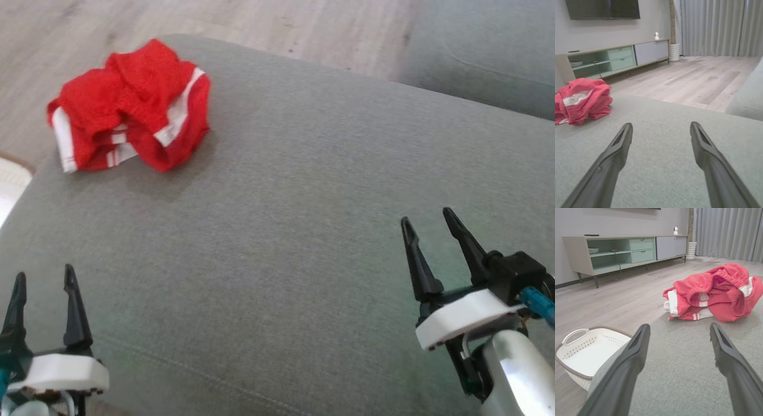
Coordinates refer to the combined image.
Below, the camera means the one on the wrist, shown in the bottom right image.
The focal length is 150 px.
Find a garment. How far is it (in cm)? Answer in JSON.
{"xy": [716, 291], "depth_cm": 32.6}
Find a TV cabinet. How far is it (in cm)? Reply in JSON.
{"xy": [620, 251], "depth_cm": 178.2}
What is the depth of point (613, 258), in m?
1.892
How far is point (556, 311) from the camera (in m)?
1.146
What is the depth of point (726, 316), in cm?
30.7
